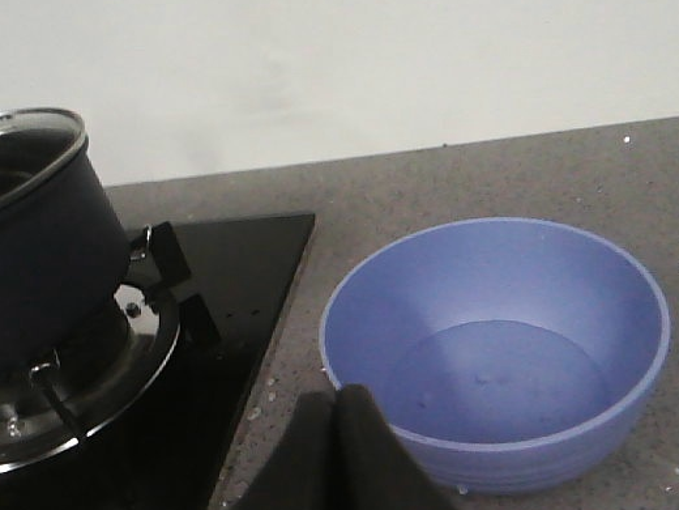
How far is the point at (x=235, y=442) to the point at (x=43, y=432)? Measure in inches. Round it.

5 inches.

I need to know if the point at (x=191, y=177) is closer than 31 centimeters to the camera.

No.

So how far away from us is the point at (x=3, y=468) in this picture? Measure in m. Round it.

0.36 meters.

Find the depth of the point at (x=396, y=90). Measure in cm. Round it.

57 centimeters.

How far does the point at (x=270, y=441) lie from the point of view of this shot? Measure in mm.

344 millimeters.

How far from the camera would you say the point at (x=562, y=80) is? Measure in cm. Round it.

55 centimeters.

